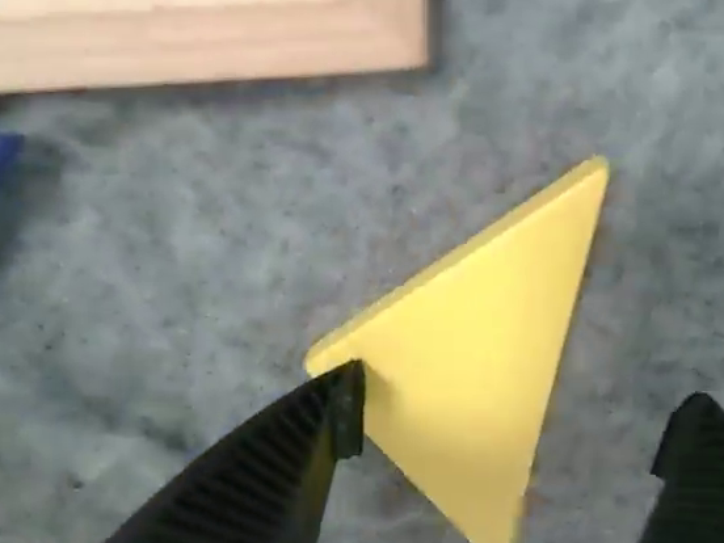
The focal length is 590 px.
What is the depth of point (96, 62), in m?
0.091
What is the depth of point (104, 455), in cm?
14.0
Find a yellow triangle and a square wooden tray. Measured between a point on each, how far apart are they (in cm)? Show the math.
Yellow triangle: at (457, 348), depth ≈ 10.9 cm
Square wooden tray: at (40, 29), depth ≈ 8.9 cm
Gap across the image ≈ 8.2 cm
Depth gap = 10.9 - 8.9 = 2.0 cm
Straight-line distance = sqrt(gap across the image^2 + depth gap^2) = sqrt(8.2^2 + 2.0^2) = 8.4 cm
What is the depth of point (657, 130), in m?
0.103
